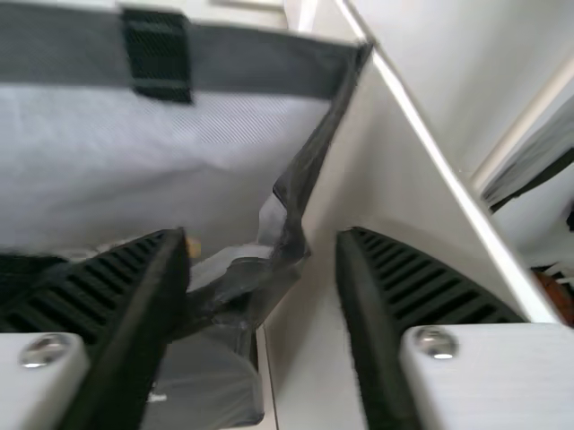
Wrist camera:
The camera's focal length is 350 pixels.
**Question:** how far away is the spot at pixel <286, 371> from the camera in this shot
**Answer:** The spot at pixel <286, 371> sits about 39.5 cm away.

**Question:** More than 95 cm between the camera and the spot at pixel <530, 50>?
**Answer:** No.

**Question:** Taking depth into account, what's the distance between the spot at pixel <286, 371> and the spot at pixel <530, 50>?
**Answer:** approx 54.2 cm

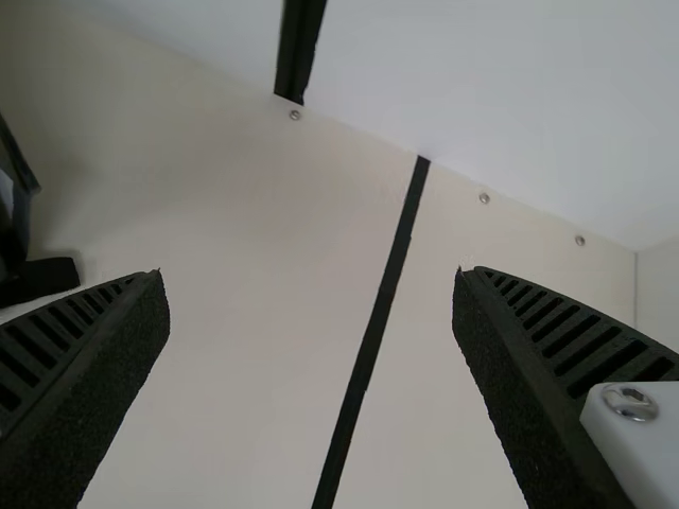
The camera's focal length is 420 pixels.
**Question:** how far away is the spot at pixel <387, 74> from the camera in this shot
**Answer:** The spot at pixel <387, 74> sits about 43.5 cm away.

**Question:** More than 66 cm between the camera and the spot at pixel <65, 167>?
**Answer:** No.

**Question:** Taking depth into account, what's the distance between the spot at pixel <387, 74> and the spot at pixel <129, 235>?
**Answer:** approx 30.8 cm

